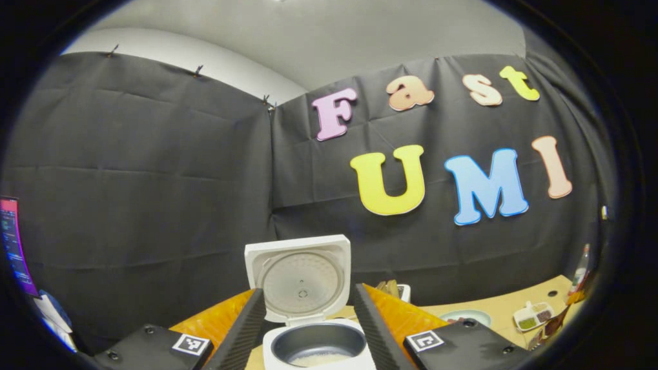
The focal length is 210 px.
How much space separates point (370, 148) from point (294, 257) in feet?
2.34

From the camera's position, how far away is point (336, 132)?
111.9 centimetres

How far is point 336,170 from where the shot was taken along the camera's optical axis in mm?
1051

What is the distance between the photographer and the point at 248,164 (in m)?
1.15

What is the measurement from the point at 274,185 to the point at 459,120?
1115 mm

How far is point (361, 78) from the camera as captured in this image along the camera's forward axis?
1097 millimetres

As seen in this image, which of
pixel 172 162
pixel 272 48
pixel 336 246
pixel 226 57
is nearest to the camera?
pixel 336 246

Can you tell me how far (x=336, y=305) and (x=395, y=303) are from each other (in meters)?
0.46

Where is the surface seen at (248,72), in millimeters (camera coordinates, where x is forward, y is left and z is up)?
(2133, 970, 1668)

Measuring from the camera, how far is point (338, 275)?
1.542ft

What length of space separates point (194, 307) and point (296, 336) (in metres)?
0.59

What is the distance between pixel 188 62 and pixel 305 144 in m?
1.73

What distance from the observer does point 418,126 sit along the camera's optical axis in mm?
860

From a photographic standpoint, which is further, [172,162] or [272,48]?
[272,48]

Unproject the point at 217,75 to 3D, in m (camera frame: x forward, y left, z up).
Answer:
(1.713, 1.160, 1.407)

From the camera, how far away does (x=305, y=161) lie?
117.6 centimetres

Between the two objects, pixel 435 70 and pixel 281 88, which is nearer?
pixel 435 70

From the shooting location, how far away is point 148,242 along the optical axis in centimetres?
54.2

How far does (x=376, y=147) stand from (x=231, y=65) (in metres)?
2.23

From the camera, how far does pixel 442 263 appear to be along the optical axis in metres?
0.69

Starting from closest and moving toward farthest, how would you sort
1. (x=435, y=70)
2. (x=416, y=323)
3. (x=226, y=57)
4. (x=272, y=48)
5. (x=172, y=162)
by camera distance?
(x=416, y=323)
(x=172, y=162)
(x=435, y=70)
(x=226, y=57)
(x=272, y=48)

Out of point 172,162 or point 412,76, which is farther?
point 412,76

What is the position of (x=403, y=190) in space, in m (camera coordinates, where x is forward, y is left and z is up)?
(0.847, -0.324, -0.024)
